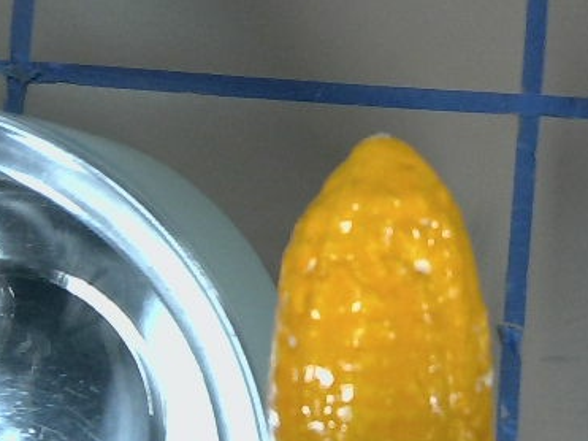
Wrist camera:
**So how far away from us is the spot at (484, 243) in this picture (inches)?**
13.4 in

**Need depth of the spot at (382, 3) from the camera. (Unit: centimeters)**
34.5 cm

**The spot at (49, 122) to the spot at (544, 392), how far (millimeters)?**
266 mm

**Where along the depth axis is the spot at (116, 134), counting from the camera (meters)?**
0.350 m

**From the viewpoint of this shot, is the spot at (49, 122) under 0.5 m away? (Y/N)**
Y

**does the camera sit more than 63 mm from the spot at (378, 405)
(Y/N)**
Y

